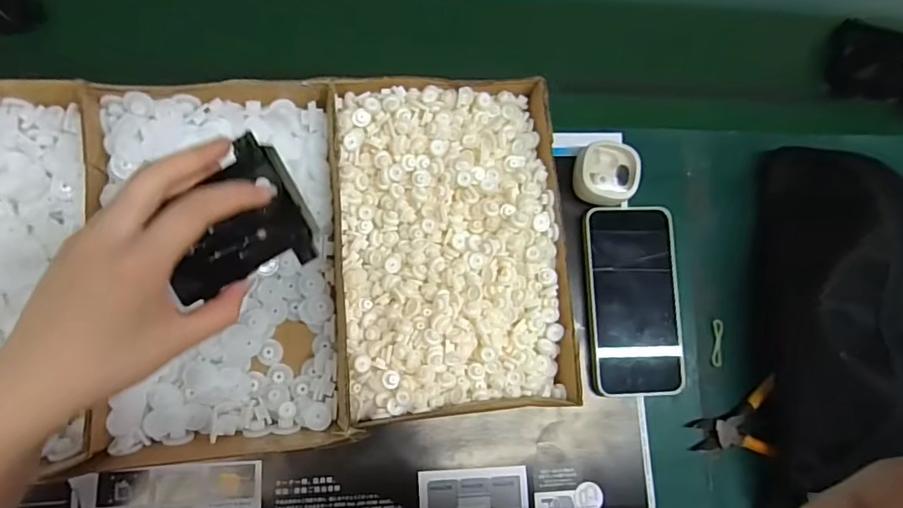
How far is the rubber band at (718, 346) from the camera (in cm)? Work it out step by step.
Opposite edges: (718, 319), (716, 367)
Real size parallel to the image plane ≈ 4.2 cm
Size in pixels = √((718 − 716)² + (367 − 319)²) = 48 px
Focal length ≈ 520 px
Depth = focal length × real size ÷ size in pixels = 520 × 4.2 ÷ 48 = 45.5 cm
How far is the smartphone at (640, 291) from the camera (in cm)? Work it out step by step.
Opposite edges: (628, 208), (639, 396)
Real size parallel to the image plane ≈ 16.4 cm
Size in pixels = √((639 − 628)² + (396 − 208)²) = 188 px
Depth = focal length × real size ÷ size in pixels = 520 × 16.4 ÷ 188 = 45.4 cm
